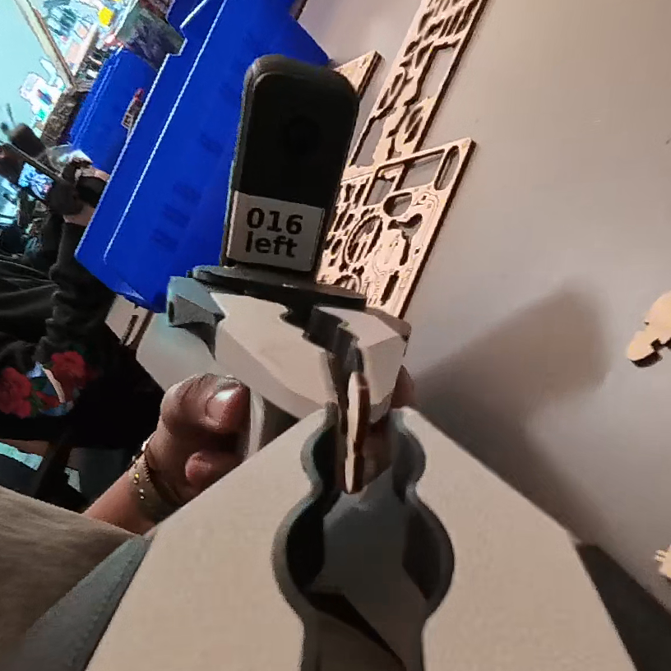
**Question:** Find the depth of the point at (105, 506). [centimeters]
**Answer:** About 36.8 centimeters

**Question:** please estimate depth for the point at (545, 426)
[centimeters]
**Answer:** About 24.6 centimeters

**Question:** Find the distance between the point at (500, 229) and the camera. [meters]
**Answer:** About 0.333 meters

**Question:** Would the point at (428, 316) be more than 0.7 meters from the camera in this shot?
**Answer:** Nope

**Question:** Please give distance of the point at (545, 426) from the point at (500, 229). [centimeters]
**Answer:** About 12.0 centimeters

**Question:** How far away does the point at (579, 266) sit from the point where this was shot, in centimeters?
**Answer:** About 27.6 centimeters

